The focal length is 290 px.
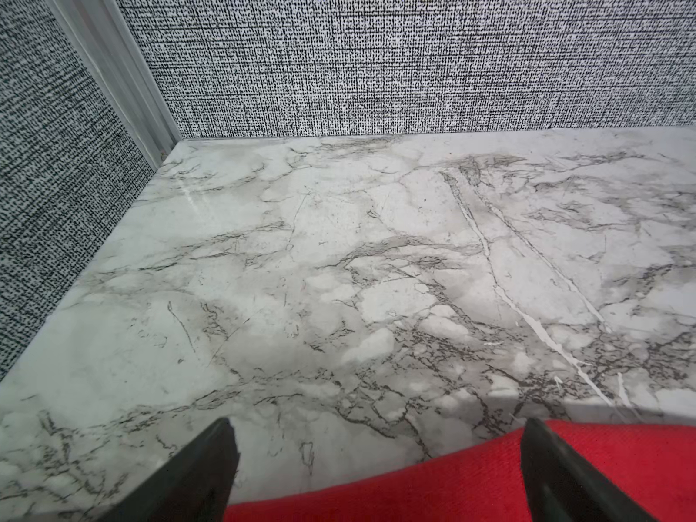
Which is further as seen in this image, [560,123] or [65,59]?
[560,123]

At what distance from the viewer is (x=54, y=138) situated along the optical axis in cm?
32.3

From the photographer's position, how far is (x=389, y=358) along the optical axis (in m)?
0.19

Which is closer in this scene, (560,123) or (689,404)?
(689,404)

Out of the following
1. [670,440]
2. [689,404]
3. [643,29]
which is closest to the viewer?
[670,440]

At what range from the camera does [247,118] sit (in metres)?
0.43

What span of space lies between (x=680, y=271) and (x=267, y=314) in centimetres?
33.1

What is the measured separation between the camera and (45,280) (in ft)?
1.00

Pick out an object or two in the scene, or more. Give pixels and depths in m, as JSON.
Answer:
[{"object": "red fabric", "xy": [442, 478], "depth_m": 0.126}]

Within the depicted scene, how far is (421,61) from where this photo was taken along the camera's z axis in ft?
1.22

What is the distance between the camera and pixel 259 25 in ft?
1.18

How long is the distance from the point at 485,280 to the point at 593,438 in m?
0.12

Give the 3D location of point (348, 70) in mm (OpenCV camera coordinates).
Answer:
(3, -231, 383)

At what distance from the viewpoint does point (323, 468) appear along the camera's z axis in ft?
0.52

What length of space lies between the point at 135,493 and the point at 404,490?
0.10m

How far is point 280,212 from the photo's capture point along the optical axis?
0.30 meters

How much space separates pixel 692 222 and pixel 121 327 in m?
0.49

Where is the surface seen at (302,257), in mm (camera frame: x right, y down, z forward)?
(-37, -3, 257)
